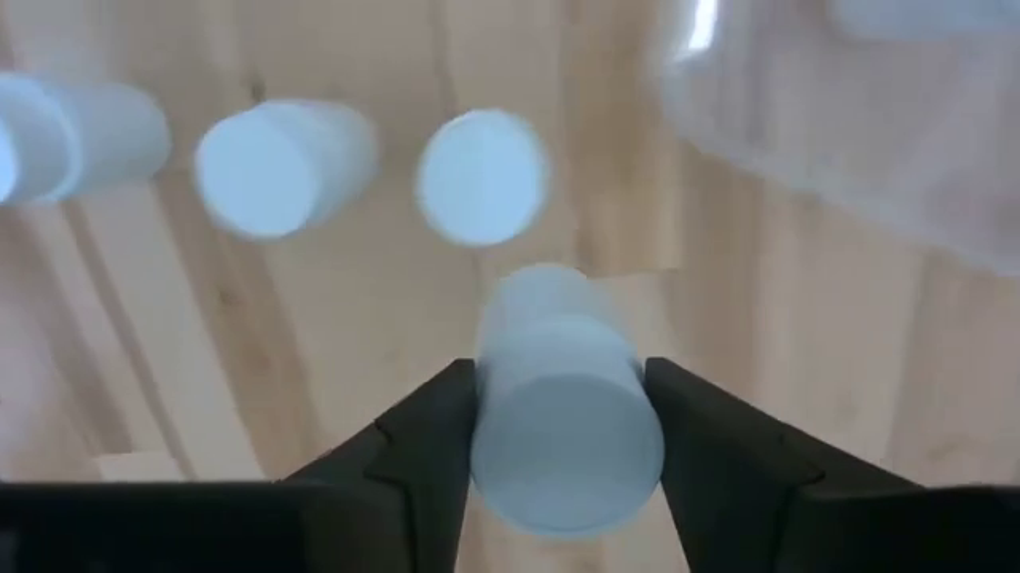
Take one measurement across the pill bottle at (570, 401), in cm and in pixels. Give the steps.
Physical span ~ 3.0 cm
Endpoints: (482, 394), (652, 408)
Span in pixels = sqrt((652 - 482)**2 + (408 - 394)**2) = 171 px
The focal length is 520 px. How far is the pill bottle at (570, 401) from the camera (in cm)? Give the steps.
Depth = focal length * physical span / span in pixels = 520 * 3.0 / 171 = 9.1 cm
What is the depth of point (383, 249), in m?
0.229
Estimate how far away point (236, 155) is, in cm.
14.6
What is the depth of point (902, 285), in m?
0.235
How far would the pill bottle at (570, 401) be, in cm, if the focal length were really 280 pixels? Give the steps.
Depth = focal length * physical span / span in pixels = 280 * 3.0 / 171 = 4.9 cm
